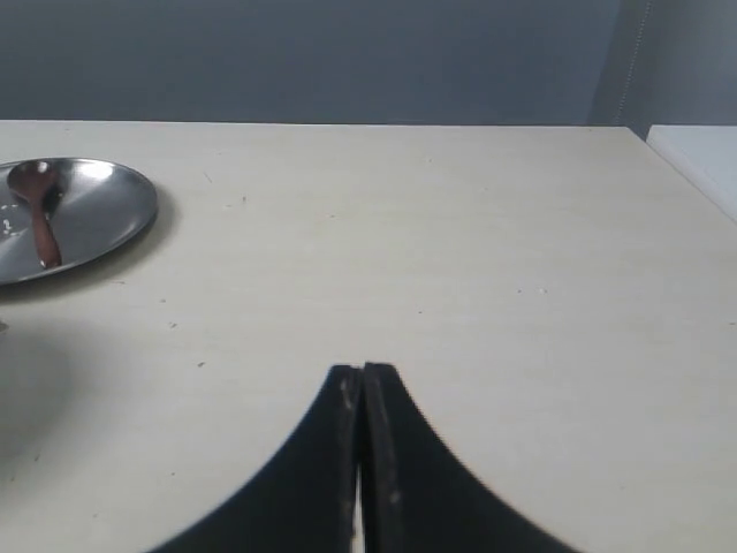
From the camera's viewpoint, is the spot at (134, 491) closer in than the spot at (615, 198)? Reply YES or NO.
=> YES
At what distance from the camera does the spot at (705, 387) appear? Use a full sentence.
=> The scene depth at the spot at (705, 387) is 350 mm.
The spot at (42, 370) or the spot at (336, 142), farther from camera? Use a full sentence.
=> In terms of distance to the camera, between the spot at (42, 370) and the spot at (336, 142) the larger belongs to the spot at (336, 142).
